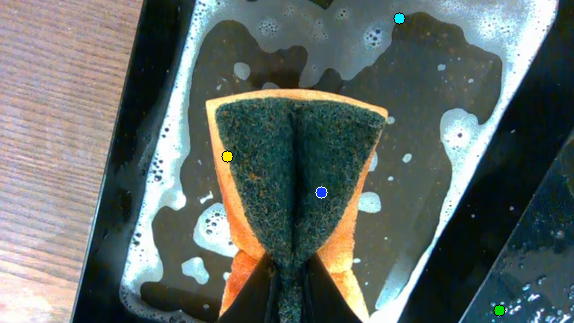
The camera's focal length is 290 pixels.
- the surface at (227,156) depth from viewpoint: 8.4 centimeters
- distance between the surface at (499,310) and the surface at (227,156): 21.8 centimeters
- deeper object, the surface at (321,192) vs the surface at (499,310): the surface at (499,310)
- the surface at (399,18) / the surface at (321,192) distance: 10.8 centimeters
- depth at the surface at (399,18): 14.4 centimeters
